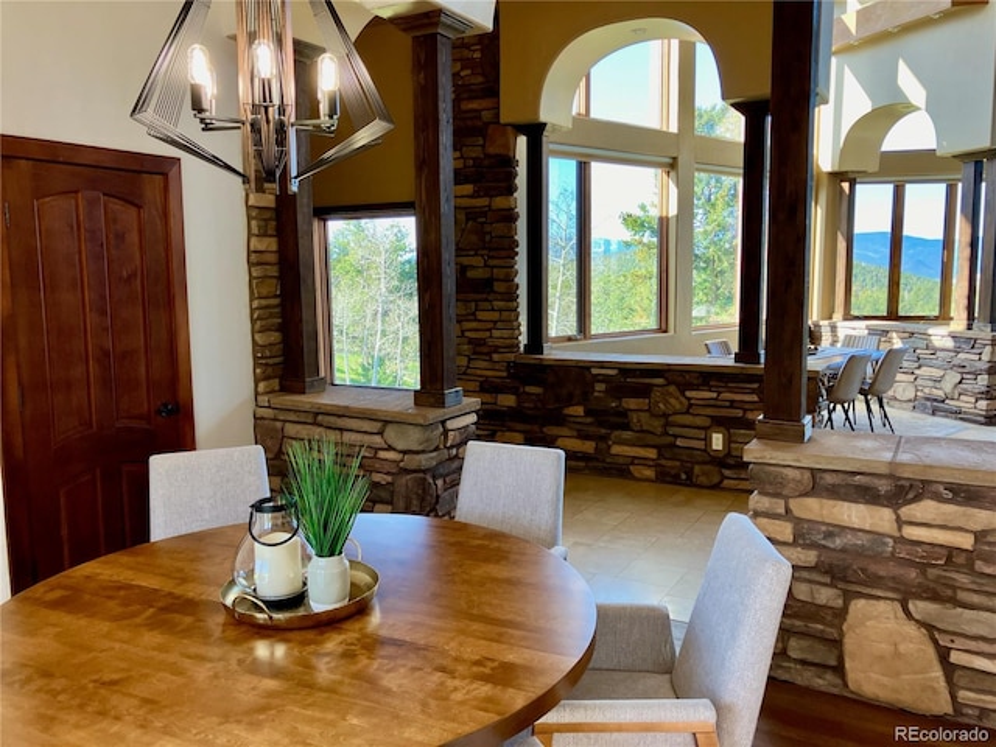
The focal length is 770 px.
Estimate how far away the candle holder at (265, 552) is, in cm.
179.6
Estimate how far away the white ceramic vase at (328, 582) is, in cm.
178.9
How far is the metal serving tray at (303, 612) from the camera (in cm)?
177.8
